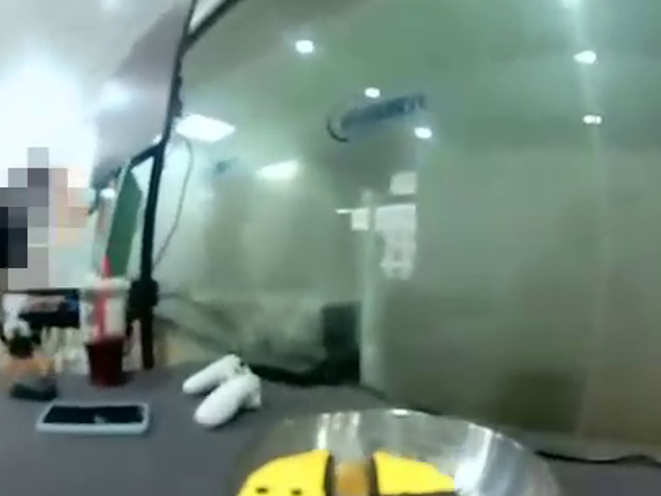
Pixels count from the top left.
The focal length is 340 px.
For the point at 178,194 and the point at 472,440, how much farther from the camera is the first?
105.3 centimetres
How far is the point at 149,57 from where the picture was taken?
62.5 centimetres
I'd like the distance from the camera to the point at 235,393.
42.0 centimetres
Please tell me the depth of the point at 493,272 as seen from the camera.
46.0 centimetres
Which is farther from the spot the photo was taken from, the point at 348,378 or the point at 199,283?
the point at 199,283
